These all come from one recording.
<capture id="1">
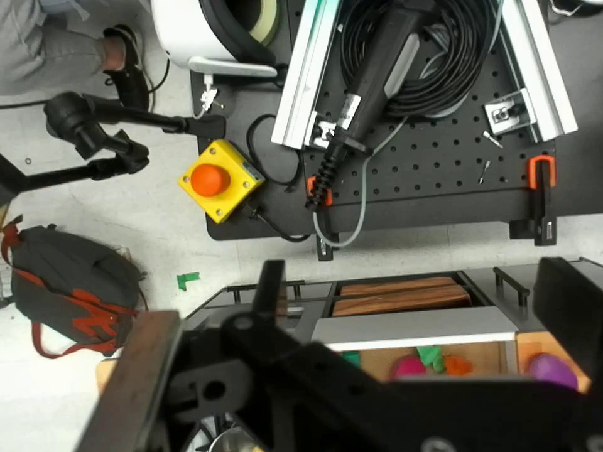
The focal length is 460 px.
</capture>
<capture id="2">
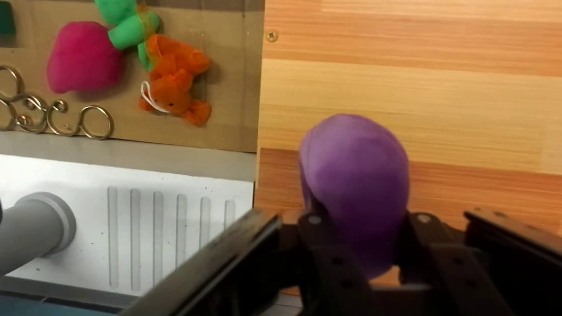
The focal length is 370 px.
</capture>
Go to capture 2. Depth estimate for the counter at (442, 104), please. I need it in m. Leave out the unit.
0.241
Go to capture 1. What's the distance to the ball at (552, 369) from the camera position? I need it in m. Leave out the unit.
0.687
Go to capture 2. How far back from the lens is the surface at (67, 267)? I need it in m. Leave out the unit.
0.304
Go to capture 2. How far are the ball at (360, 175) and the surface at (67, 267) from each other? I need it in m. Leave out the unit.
0.279
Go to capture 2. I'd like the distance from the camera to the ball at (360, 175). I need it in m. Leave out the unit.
0.131
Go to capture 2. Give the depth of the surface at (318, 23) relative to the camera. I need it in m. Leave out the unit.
0.244
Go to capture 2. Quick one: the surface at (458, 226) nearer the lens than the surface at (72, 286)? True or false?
True.
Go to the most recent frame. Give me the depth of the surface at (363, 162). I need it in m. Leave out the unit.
0.132
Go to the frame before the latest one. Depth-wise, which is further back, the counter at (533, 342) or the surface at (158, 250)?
surface at (158, 250)
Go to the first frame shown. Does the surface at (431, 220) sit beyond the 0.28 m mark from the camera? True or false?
True.
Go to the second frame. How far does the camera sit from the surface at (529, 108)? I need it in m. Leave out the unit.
0.236
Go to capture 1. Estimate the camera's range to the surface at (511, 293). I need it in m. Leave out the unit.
0.983
